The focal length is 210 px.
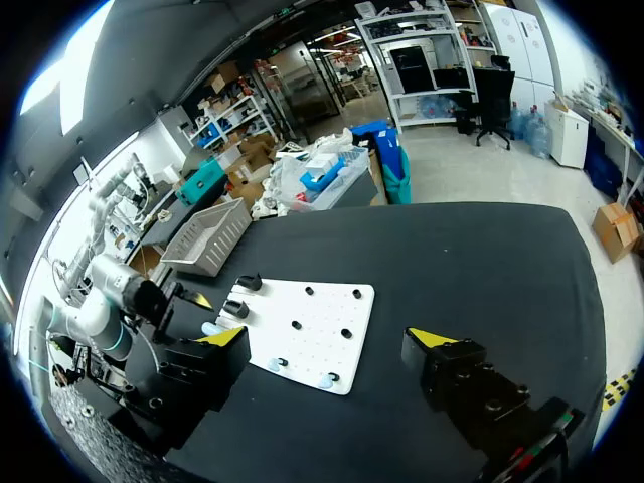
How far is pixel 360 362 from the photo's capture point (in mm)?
239

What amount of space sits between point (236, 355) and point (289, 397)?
0.678ft

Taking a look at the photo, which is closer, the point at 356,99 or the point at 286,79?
the point at 286,79

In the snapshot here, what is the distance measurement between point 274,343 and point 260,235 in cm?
31.9

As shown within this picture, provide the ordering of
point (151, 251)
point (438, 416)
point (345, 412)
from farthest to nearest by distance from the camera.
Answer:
point (151, 251) → point (345, 412) → point (438, 416)

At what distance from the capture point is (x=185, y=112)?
3.528m

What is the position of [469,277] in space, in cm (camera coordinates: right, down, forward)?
(20.1, 3.5, 24.8)

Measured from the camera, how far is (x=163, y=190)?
119.26 inches

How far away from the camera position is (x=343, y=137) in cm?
99.5

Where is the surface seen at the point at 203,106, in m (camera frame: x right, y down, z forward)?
(-2.376, -2.842, 2.868)

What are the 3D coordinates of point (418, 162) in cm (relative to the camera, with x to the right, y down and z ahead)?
(91.8, -90.5, 185.1)

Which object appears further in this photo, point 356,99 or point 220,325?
point 356,99

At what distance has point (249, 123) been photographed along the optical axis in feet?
10.257

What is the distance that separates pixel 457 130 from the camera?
206.3 cm

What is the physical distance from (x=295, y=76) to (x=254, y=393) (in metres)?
5.182

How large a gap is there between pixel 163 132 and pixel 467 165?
18.648ft

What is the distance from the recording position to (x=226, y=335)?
0.095 metres

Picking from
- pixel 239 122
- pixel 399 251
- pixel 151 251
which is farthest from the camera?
pixel 239 122

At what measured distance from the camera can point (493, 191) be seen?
4.086 ft

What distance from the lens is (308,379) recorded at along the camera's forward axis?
241 mm

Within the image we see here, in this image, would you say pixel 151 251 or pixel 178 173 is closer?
pixel 151 251

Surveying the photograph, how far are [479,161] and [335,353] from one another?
2193 millimetres

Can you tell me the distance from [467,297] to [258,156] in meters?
3.067
